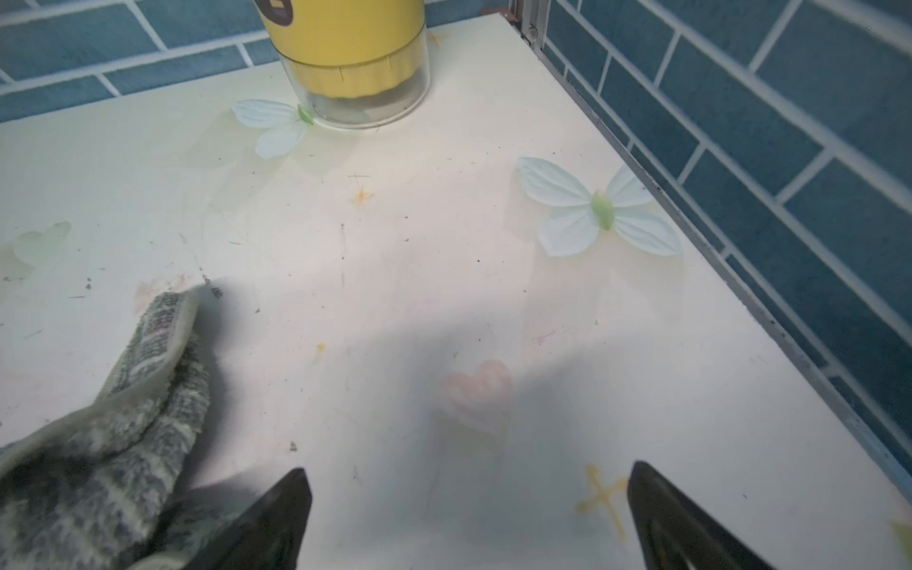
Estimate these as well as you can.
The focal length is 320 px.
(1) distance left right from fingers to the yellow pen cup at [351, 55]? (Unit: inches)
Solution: left by 2.7in
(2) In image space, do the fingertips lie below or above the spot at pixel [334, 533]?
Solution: above
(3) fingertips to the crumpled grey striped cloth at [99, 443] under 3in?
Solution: no
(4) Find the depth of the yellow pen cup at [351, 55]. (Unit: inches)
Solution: 7.9in
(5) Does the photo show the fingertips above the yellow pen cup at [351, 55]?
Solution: no
